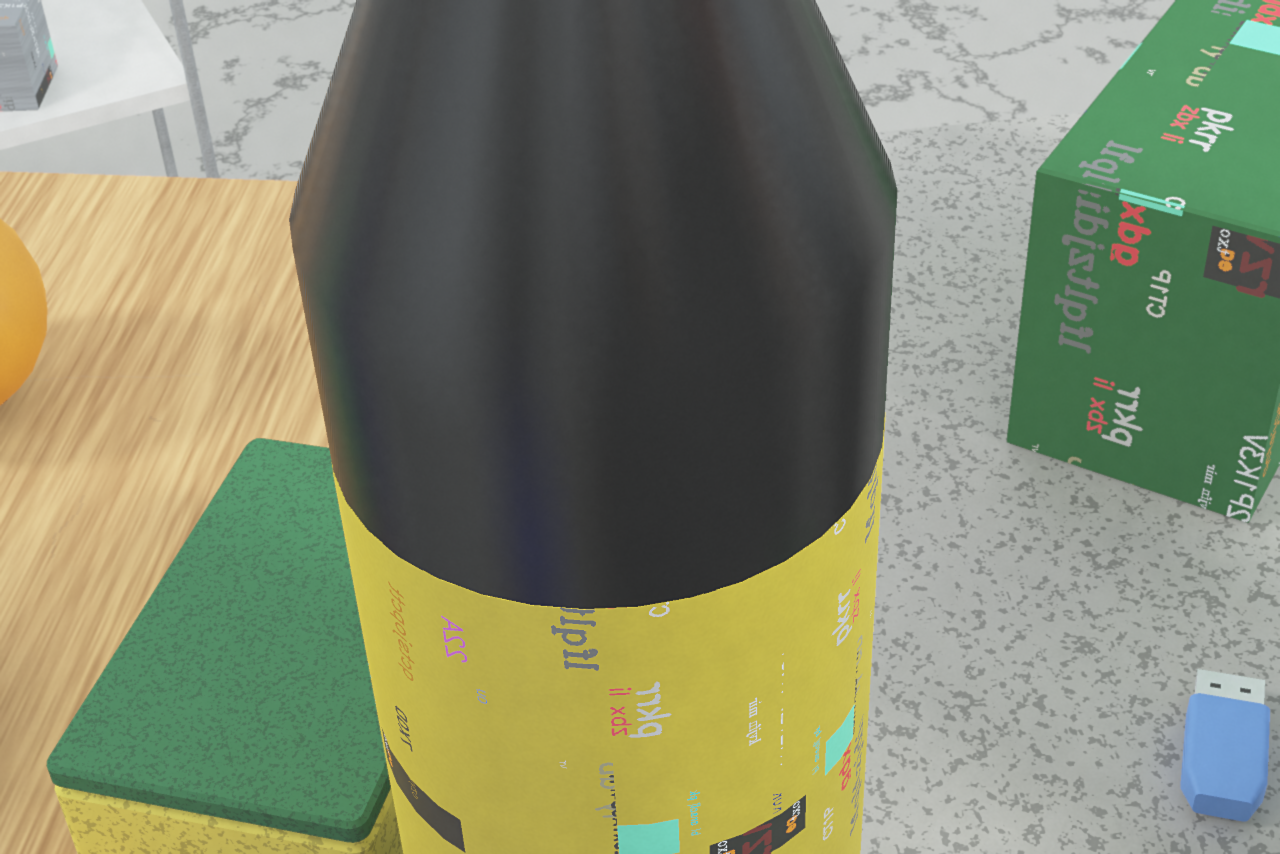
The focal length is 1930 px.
Out of the sponge at (239, 689) and point (859, 556), the one further from the camera is the sponge at (239, 689).
The nearer to the camera, of the plug at (1226, 746) and point (1259, 73), is the plug at (1226, 746).
Between point (254, 841) and point (155, 323), the one that comes first in depth is point (254, 841).
Taking depth into account, the plug at (1226, 746) and point (219, 740) are 20.3cm apart.
The estimated depth of point (219, 740) from the camera is 37.0cm.
